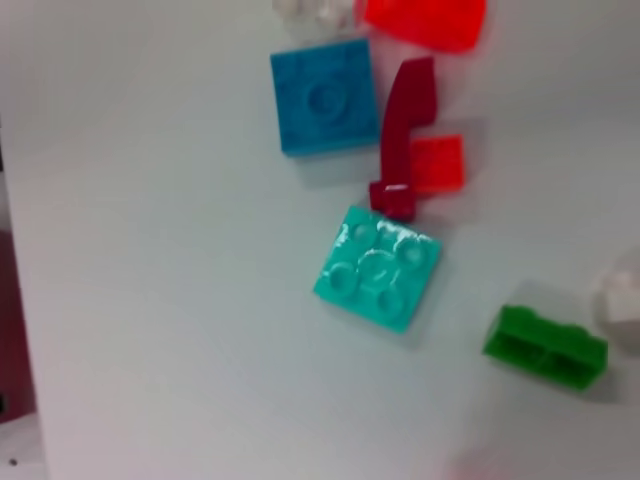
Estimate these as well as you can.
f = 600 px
Q1. Moving leftward in the image from the small orange-red block at x=436, y=157, is the gripper heading toward or away from the green block at x=556, y=352?
A1. away from

Q2. Filling the blank in 'the green block at x=556, y=352 is to the ___ of the small orange-red block at x=436, y=157', which word makes it true, right or left?
A2. right

